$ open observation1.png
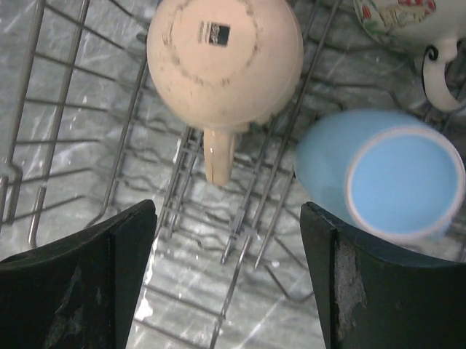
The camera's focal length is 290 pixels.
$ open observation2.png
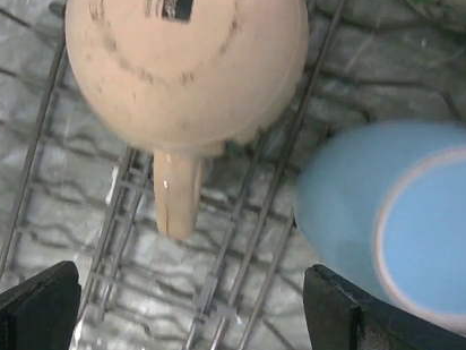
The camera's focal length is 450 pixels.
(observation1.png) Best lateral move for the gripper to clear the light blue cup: left.
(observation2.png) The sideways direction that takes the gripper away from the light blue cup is left.
